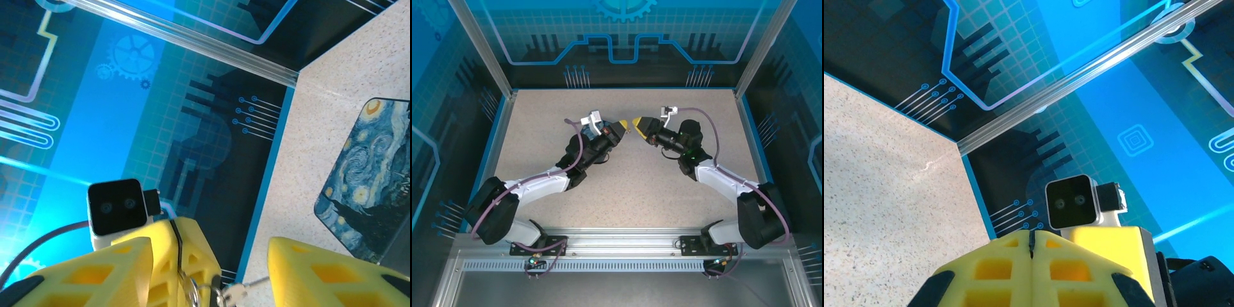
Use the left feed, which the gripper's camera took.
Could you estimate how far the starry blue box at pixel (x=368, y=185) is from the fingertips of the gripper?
26.1 centimeters

